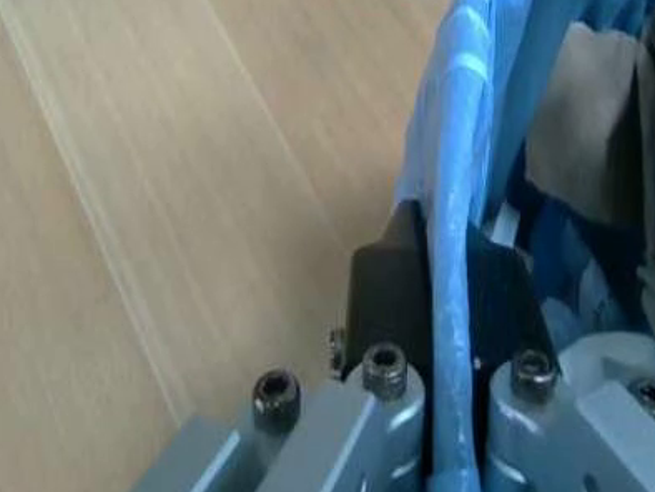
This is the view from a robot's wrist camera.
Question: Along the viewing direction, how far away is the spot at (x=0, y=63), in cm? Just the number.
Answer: 45.9

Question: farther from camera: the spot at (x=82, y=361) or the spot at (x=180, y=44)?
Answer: spot at (x=180, y=44)

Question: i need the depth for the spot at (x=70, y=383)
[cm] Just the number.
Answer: 38.0

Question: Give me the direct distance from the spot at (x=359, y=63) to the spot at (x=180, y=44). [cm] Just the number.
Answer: 14.8

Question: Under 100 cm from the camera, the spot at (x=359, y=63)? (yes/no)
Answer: Yes

